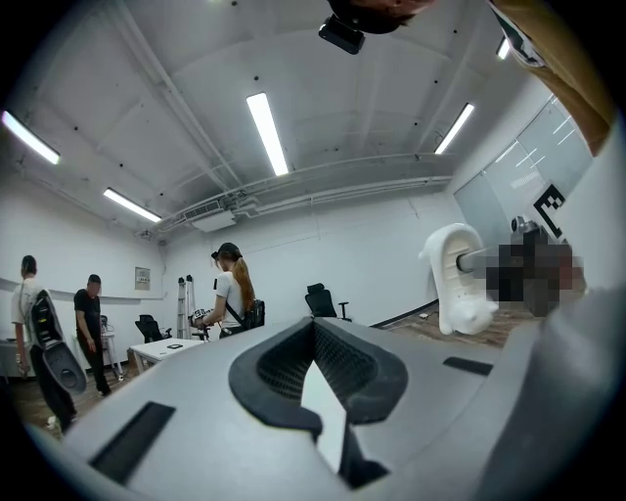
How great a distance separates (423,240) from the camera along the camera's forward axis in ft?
9.772

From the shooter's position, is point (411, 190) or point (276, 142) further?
point (411, 190)

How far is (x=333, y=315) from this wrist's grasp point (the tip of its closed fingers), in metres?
2.789

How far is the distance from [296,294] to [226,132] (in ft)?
10.215

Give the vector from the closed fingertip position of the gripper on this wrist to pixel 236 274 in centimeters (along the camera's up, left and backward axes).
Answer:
(-15.1, 57.8, -92.3)

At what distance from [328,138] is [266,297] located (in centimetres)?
344.6

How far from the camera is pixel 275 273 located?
2.962m

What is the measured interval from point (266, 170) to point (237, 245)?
5.748 feet

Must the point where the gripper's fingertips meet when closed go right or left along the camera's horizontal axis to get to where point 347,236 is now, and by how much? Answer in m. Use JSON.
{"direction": "right", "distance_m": 0.755}

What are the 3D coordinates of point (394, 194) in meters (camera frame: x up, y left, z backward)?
(1.337, -2.075, -3.306)

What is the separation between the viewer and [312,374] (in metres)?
0.515

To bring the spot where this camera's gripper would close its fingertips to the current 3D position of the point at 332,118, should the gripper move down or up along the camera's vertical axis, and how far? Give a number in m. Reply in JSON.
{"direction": "up", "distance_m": 2.331}

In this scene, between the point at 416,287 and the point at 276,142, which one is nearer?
the point at 276,142

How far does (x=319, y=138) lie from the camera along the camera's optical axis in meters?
2.495

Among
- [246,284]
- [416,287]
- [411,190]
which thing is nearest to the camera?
[246,284]

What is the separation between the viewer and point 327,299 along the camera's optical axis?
271.0cm

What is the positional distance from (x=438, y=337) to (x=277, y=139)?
336.1 centimetres

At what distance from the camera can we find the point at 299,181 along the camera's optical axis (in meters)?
2.837

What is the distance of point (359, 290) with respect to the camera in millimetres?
2812

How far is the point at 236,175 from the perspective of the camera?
249.4 cm

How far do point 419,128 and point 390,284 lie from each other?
3.649m

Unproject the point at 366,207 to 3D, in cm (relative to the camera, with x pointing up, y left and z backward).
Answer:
(91.3, -125.5, -323.0)

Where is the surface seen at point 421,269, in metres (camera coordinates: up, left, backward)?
(-0.493, -2.426, -2.830)

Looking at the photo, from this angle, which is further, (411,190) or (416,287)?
(411,190)

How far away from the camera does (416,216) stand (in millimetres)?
3127

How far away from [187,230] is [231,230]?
142.8 cm

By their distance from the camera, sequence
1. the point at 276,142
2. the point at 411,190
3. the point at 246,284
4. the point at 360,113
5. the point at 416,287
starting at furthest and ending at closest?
1. the point at 411,190
2. the point at 416,287
3. the point at 360,113
4. the point at 276,142
5. the point at 246,284
